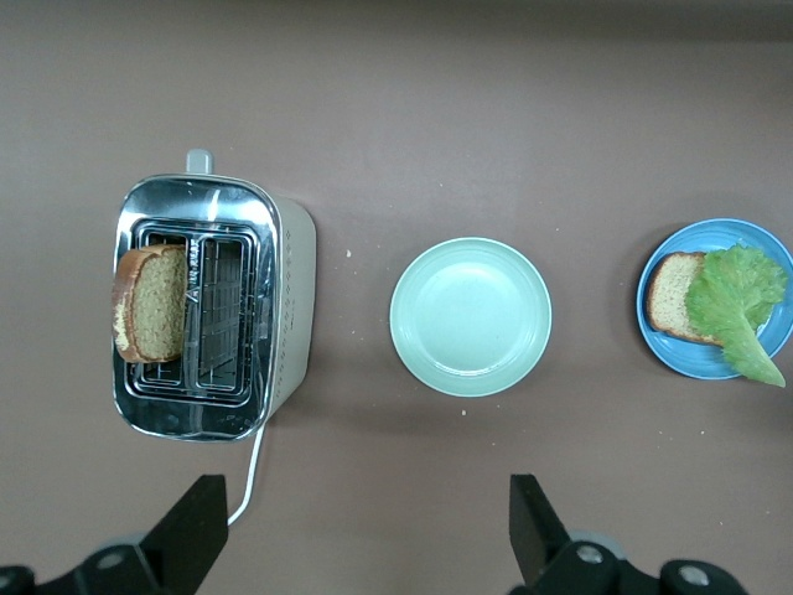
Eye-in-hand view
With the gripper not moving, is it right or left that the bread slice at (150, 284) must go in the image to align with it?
right
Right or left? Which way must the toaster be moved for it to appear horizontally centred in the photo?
right
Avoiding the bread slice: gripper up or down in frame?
down
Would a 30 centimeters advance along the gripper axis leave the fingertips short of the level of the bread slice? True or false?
false
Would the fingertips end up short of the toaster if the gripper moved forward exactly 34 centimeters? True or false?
false
